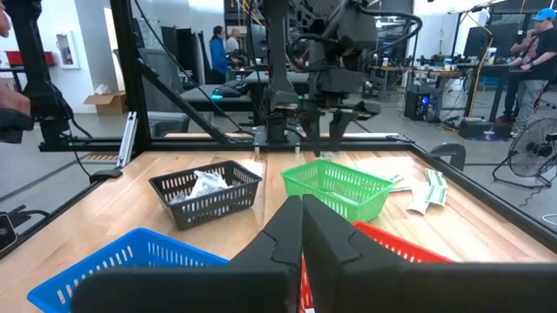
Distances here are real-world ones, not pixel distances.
[INFO] pixel (190,143)–pixel (467,67) distance: 370.5 cm.
[INFO] pixel (528,222) distance from viewpoint: 41.6 cm.
[INFO] pixel (474,106) depth (from camera): 384.3 cm.
[INFO] pixel (399,227) z-depth: 43.0 cm.
[INFO] pixel (467,67) depth estimate: 331.5 cm.
[INFO] est. distance pixel (528,222) to pixel (399,227): 18.8 cm.
[INFO] viewer distance to pixel (509,205): 45.9 cm.
[INFO] pixel (190,143) z distance from camera: 77.7 cm.
